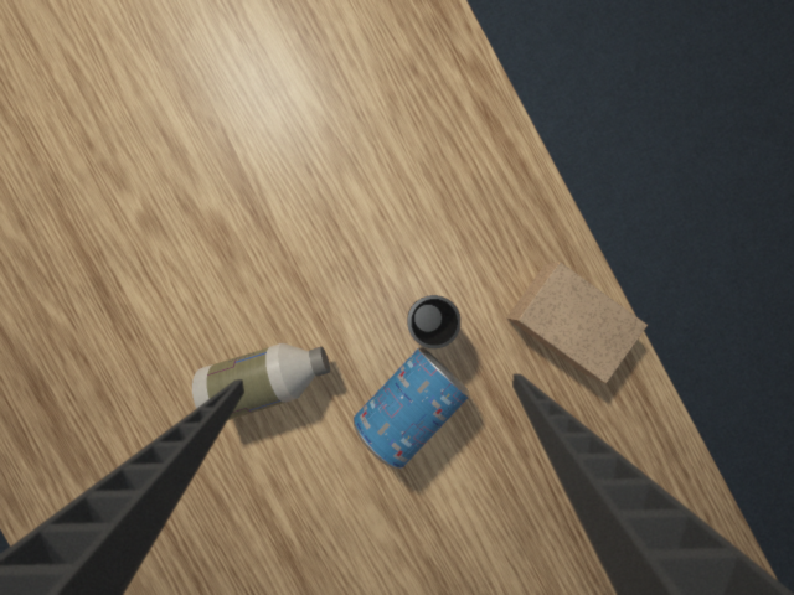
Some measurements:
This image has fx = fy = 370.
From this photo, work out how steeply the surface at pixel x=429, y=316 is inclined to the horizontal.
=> 0 degrees
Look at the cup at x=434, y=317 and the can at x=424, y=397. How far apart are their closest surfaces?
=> 0.5 centimeters
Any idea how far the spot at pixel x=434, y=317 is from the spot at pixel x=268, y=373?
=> 19.1 centimeters
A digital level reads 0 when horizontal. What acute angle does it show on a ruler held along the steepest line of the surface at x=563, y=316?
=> 0 degrees
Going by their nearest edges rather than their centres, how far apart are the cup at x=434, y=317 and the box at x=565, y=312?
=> 6.6 centimeters
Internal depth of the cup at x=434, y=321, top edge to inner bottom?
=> 6.2 centimeters
